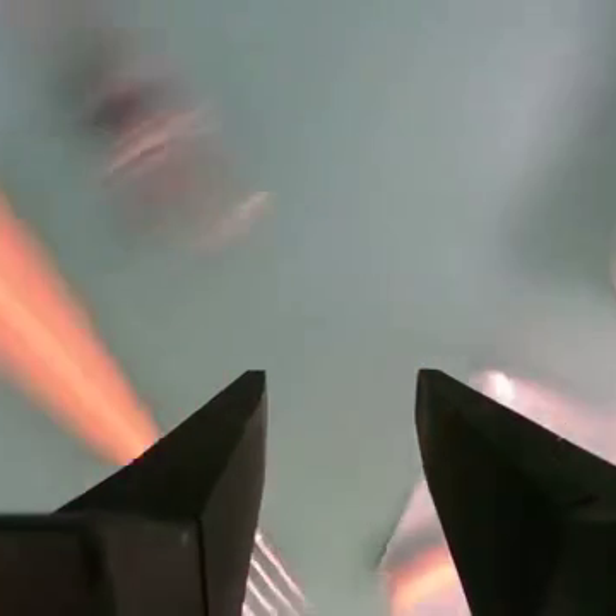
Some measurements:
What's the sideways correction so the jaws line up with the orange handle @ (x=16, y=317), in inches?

4.0 inches to the left.

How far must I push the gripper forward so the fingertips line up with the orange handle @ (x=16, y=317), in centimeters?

Roughly 6.6 centimeters.

